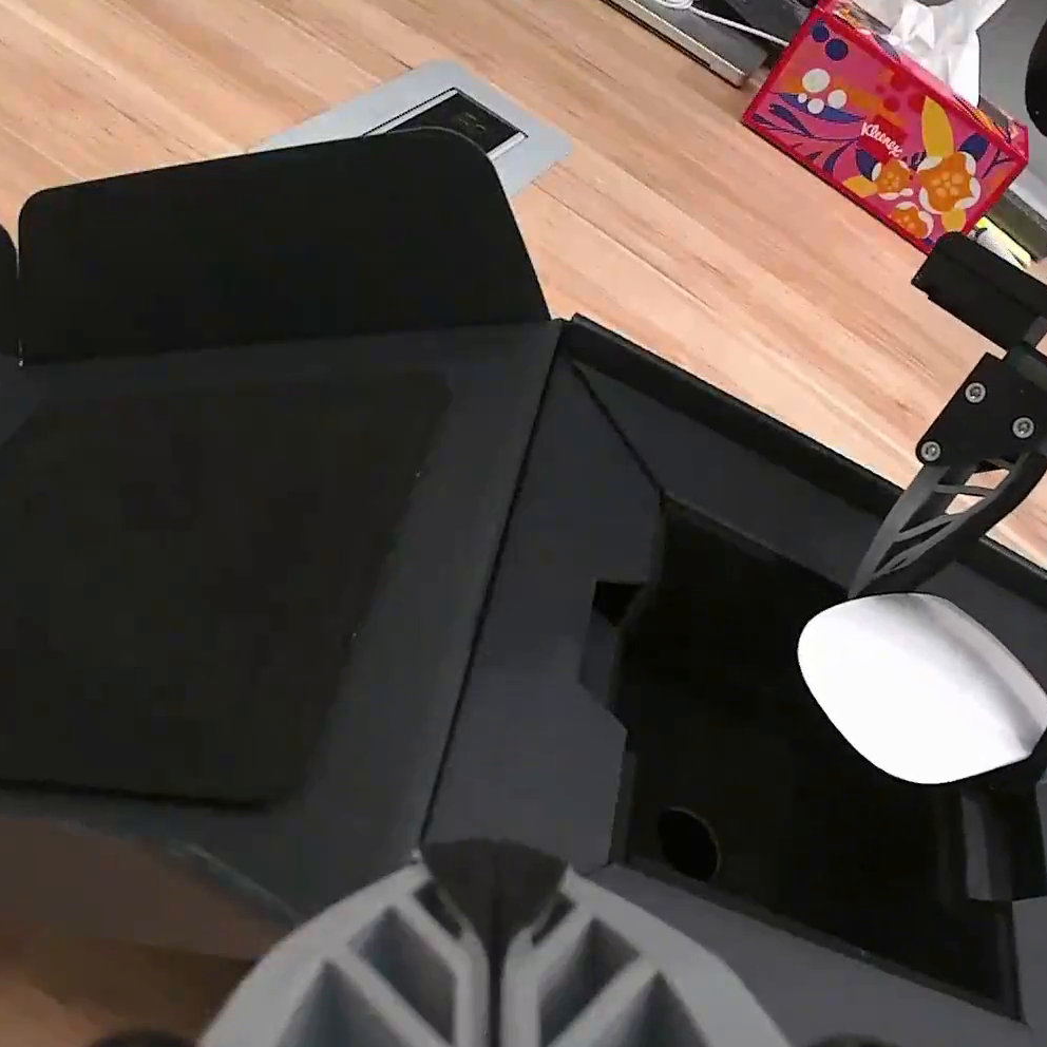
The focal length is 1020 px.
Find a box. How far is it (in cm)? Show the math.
Pixel: (848, 109)
Edge pixels: (784, 52), (991, 205)
Size in the image = √((991 − 784)² + (205 − 52)²) = 257 px
Actual size ≈ 22.4 cm
Depth = focal length × actual size ÷ size in the image = 1020 × 22.4 ÷ 257 = 88.9 cm
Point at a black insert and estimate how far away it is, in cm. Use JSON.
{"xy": [688, 668], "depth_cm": 35.0}
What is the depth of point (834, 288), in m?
0.778
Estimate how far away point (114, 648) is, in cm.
24.7
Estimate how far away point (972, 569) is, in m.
0.349
